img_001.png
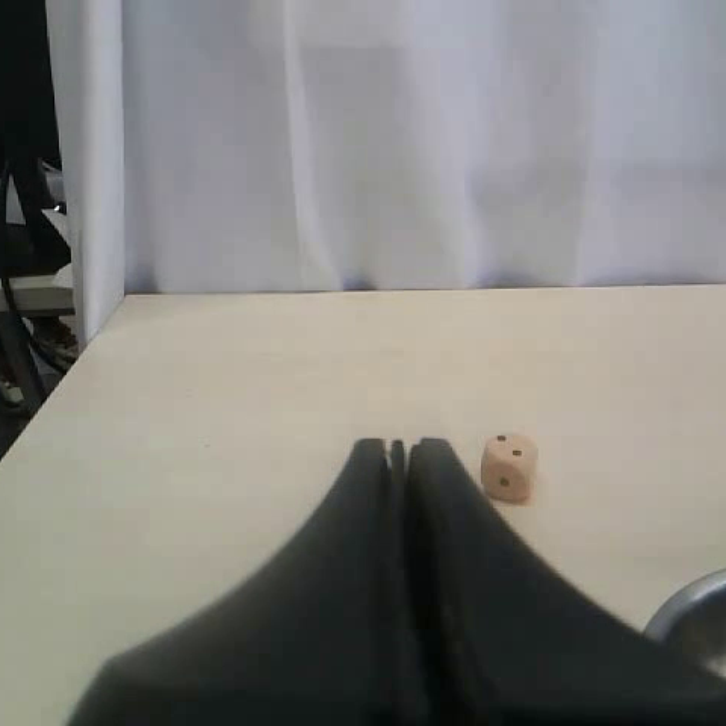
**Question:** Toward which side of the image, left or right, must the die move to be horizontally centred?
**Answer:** left

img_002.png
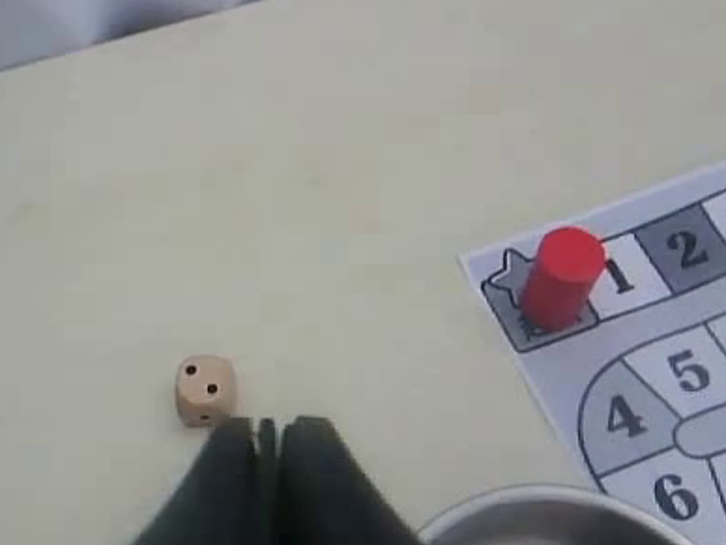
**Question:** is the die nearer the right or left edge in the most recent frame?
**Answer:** left

